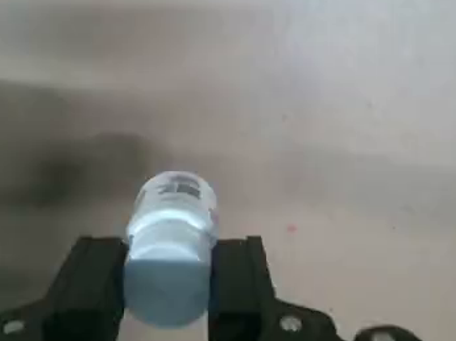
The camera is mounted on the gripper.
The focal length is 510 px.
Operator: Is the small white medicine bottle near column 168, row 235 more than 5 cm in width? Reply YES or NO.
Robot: NO.
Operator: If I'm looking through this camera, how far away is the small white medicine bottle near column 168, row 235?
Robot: 0.133 m or so.
